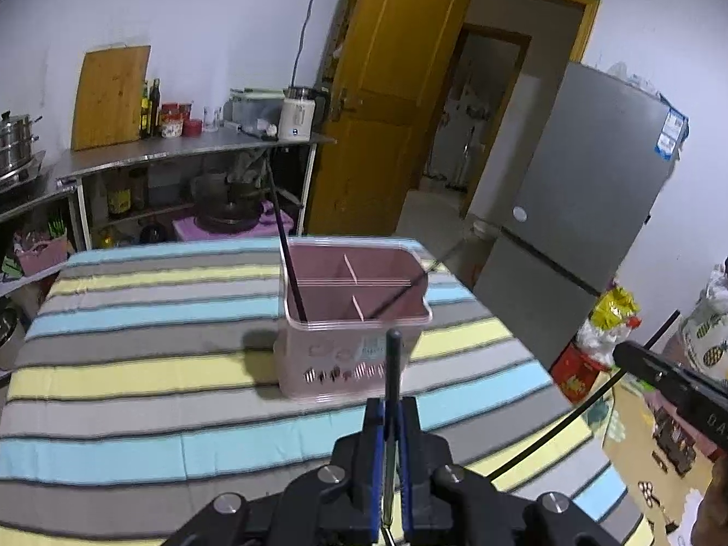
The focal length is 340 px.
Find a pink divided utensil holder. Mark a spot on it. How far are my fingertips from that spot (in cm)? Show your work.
Where the fingertips would meet: at (388, 408), depth ~ 13.1 cm
Pink divided utensil holder: at (331, 355), depth ~ 32.1 cm
Forward = object depth - fingertip depth = 32.1 - 13.1 = 19.0 cm
Right of the fingertips ~ -5.5 cm
Down from the fingertips ~ -0.1 cm
Total distance = sqrt(forward**2 + right**2 + down**2) = sqrt(19.0**2 + (-5.5)**2 + (-0.1)**2) = 19.8 cm
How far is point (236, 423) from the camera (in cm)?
29.9
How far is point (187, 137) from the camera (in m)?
1.05
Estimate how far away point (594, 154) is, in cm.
90.5
